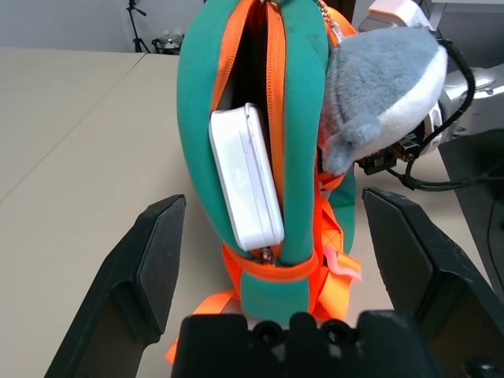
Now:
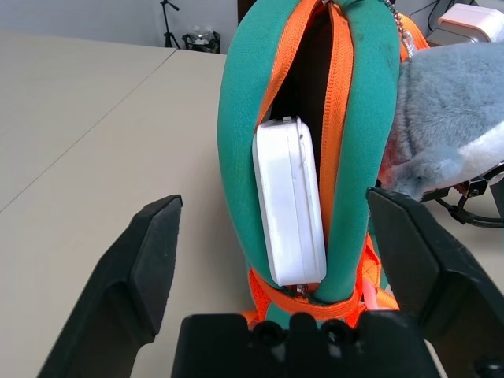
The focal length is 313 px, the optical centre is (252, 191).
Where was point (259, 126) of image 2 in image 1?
[213, 112]
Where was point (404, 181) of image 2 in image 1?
[337, 147]
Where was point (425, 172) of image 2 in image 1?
[351, 136]
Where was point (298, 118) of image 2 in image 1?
[247, 103]
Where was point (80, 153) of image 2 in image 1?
[58, 160]
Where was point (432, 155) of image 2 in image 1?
[355, 122]
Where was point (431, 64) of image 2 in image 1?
[354, 47]
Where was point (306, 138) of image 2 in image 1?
[253, 118]
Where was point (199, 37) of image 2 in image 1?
[169, 41]
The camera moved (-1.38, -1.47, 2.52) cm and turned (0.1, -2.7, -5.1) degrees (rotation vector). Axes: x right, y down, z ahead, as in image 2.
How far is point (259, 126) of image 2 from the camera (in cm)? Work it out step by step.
Match in image 1: (213, 112)
Lens distortion: small
Without the rotation = (213, 112) rotated by (-0.1, 2.7, 5.1) degrees = (235, 110)
Parallax in x = 235 − 259 = -24 px
Pixels from centre = 235 − 252 = -17 px
Depth = (focal length × move right − pixels from centre × move ahead) ÷ parallax = (313 × (-1.38) − (-17) × 2.52) ÷ (-24) = (-431.94 − (-42.84)) ÷ (-24) = -389.1 ÷ (-24) = 16.2 cm
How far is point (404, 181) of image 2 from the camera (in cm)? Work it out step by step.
Match in image 1: (337, 147)
Lens distortion: small
Without the rotation = (337, 147) rotated by (-0.1, 2.7, 5.1) degrees = (357, 155)
Parallax in x = 357 − 404 = -47 px
Pixels from centre = 357 − 252 = 105 px
Depth = (focal length × move right − pixels from centre × move ahead) ÷ parallax = (313 × (-1.38) − 105 × 2.52) ÷ (-47) = (-431.94 − 264.6) ÷ (-47) = -696.54 ÷ (-47) = 14.8 cm
